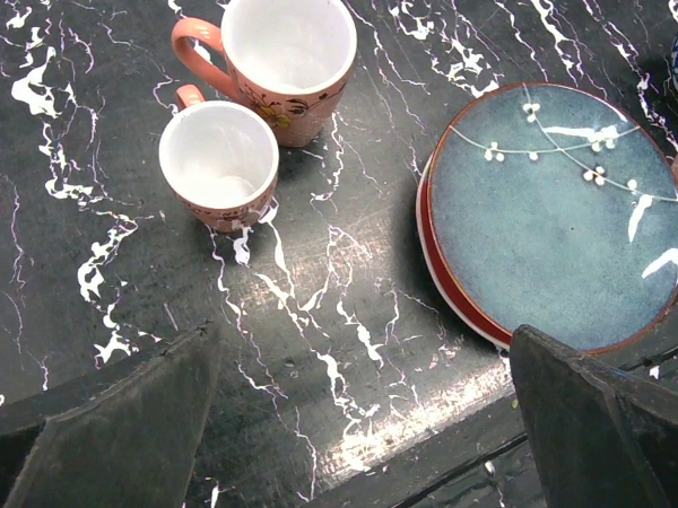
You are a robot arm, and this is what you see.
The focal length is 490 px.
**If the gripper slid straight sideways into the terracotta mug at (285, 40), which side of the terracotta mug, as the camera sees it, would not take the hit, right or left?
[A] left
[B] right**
[A]

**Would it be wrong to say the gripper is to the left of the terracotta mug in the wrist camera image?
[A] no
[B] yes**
[B]

